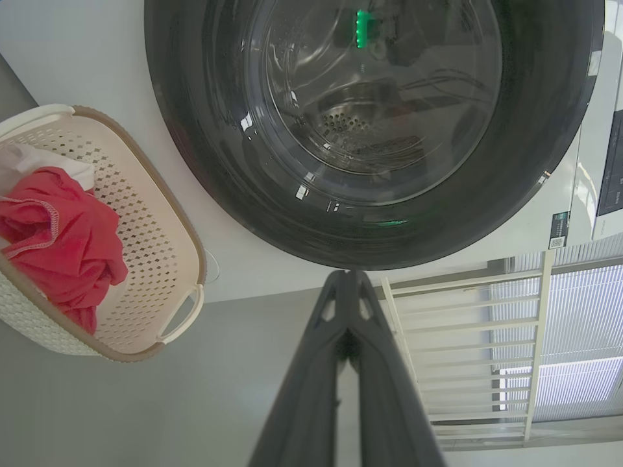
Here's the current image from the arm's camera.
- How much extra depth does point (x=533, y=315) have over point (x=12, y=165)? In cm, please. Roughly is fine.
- 131 cm
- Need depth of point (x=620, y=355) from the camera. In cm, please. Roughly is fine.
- 169 cm
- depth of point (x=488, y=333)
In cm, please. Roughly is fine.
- 175 cm
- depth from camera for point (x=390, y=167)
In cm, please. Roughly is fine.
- 43 cm
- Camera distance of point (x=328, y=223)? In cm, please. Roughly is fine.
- 44 cm
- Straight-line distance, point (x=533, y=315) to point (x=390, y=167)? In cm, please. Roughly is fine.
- 175 cm
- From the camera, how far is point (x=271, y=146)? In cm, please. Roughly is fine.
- 43 cm
